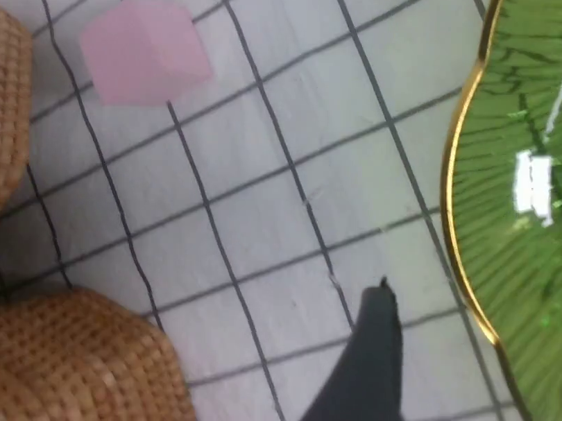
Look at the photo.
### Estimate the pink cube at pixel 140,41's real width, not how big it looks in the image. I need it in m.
0.05

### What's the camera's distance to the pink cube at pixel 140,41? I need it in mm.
264

